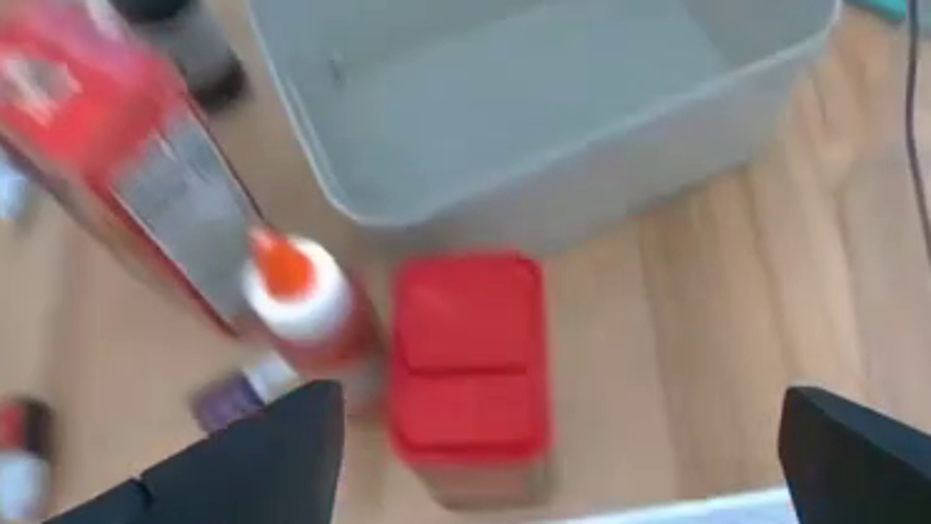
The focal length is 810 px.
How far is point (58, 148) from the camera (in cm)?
23.1
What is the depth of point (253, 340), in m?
0.333
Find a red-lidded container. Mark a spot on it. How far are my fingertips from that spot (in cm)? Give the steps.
Where the fingertips would meet: pixel (579, 412), depth ≈ 10.9 cm
Red-lidded container: pixel (470, 385), depth ≈ 23.3 cm
Ahead = object depth - fingertip depth = 23.3 - 10.9 = 12.4 cm
Right of the fingertips ≈ -1.9 cm
Down from the fingertips ≈ 1.3 cm
Distance = √(ahead² + right² + down²) = √(12.4² + (-1.9)² + 1.3²) = 12.6 cm
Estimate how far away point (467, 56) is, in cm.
38.5
